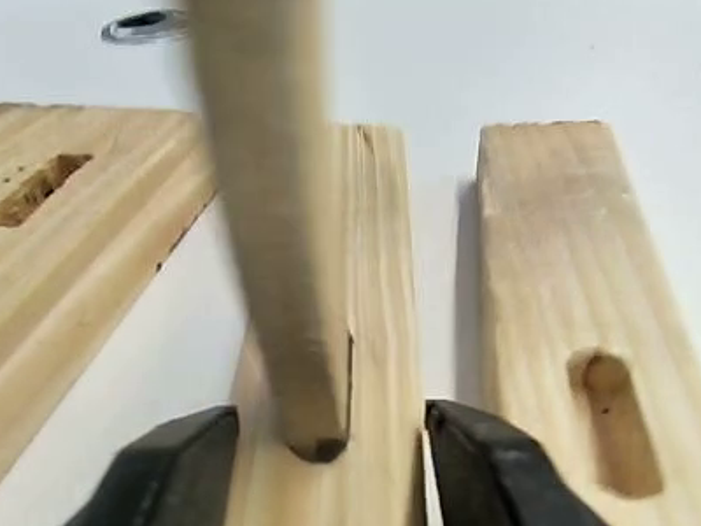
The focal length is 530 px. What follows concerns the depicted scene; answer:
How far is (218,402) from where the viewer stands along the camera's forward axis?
123mm

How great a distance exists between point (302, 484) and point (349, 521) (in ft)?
0.04

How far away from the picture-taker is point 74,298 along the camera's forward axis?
140mm

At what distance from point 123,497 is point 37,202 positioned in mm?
143

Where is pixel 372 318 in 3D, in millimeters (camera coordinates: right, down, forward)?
(5, 13, 125)

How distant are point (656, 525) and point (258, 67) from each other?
0.09 metres

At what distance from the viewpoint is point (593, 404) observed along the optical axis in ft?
0.35

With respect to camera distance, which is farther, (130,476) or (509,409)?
(509,409)

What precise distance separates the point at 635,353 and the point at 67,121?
20.6cm

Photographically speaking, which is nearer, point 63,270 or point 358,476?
point 358,476

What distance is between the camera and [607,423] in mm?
102

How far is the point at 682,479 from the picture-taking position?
0.285 ft

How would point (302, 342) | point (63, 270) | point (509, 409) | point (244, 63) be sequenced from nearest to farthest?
point (244, 63) → point (302, 342) → point (509, 409) → point (63, 270)

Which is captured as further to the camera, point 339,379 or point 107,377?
point 107,377

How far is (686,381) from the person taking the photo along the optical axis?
4.03 inches

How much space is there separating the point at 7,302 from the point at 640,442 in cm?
14.7

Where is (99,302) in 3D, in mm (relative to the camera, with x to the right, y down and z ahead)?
(-68, 11, 145)

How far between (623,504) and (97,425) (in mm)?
111

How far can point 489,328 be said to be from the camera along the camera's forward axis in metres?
0.12

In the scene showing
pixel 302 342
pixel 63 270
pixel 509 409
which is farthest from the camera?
pixel 63 270

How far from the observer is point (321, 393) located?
8.4cm

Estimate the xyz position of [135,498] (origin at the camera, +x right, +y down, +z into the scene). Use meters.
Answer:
(-0.026, 0.029, 0.062)

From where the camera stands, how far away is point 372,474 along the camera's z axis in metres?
0.09
